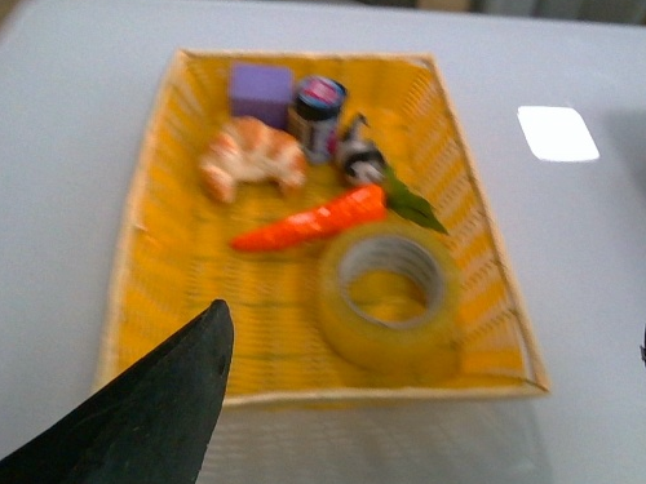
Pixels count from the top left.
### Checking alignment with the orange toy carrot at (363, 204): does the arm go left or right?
To bring the tool in line with the orange toy carrot at (363, 204), nudge it left.

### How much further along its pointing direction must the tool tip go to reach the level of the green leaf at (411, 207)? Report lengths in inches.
Ignoring sideways offset, the green leaf at (411, 207) is ahead of the fingertips along the tool axis by 13.0 in.

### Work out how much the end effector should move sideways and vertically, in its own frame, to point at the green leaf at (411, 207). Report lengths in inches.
In the end effector's frame, pointing the fingers straight at the green leaf at (411, 207) calls for a shift of 0.5 in right and 6.2 in down.

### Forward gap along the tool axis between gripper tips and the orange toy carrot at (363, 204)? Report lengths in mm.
The along-axis distance from the fingertips to the orange toy carrot at (363, 204) works out to 320 mm.

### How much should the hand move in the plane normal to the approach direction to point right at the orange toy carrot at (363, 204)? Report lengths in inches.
The sideways and vertical offset from the gripper's axis to the orange toy carrot at (363, 204) is 1.1 in left and 5.9 in down.

